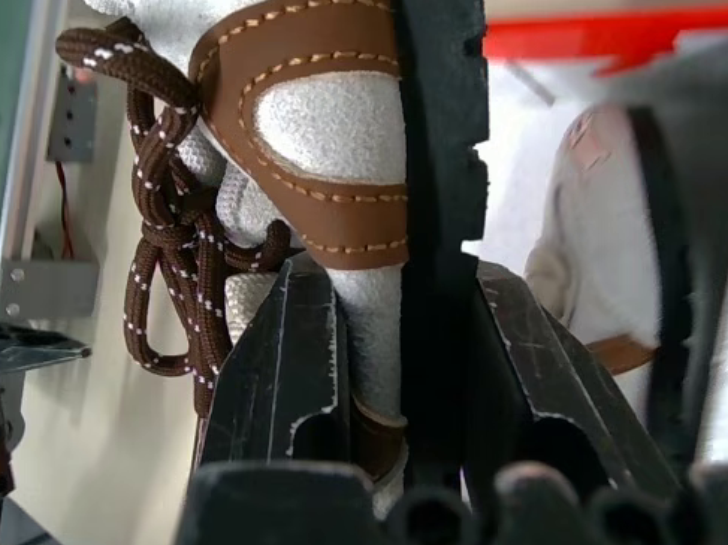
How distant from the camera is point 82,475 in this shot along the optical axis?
0.391 metres

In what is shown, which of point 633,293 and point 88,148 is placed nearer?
point 633,293

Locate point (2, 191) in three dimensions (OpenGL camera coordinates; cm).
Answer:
(-21.9, 4.9, -34.9)

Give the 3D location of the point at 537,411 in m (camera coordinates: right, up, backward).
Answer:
(0.018, -0.014, -0.063)

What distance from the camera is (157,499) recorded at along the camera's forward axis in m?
0.353

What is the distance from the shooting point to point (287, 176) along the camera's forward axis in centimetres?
7.1

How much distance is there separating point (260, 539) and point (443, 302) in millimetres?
39

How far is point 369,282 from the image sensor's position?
0.243 feet

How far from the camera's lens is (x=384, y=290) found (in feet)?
0.246

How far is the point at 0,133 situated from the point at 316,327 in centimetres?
35.7

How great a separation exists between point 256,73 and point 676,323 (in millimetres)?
130

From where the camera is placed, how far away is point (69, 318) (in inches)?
15.83

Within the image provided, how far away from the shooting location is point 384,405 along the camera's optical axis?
79mm

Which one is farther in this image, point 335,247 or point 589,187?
point 589,187

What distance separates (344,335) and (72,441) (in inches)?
15.54

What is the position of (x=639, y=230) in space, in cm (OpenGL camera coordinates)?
(7.3, 1.1, -15.8)

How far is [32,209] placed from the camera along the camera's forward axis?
37.9 cm

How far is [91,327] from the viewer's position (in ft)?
1.279

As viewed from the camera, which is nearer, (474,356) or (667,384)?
(474,356)

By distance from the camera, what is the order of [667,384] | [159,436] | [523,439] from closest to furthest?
[523,439], [667,384], [159,436]

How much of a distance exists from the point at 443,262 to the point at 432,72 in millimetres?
24

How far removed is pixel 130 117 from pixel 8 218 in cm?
32.2

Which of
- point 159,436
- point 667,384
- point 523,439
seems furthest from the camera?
point 159,436
